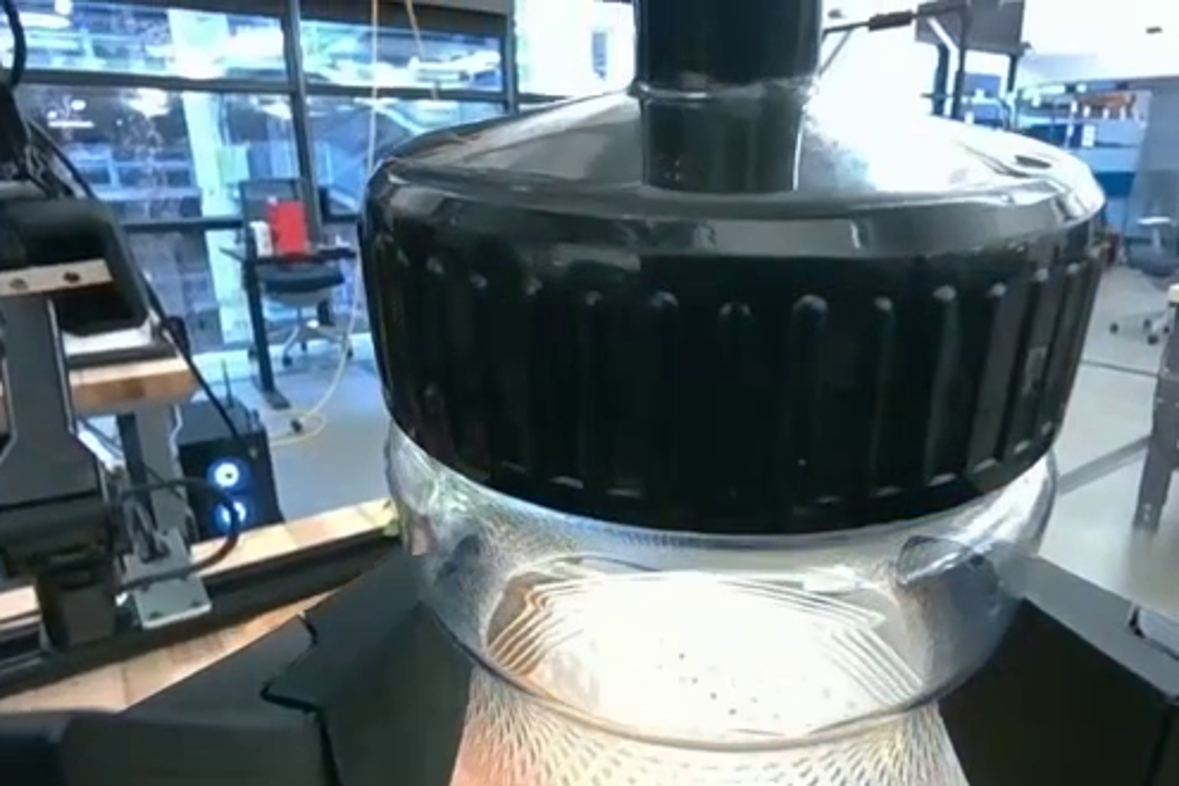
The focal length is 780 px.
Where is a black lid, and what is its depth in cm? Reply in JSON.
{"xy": [732, 282], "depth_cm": 5.3}
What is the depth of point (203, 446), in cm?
210.2
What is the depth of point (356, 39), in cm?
449.3
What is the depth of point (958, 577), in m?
0.068
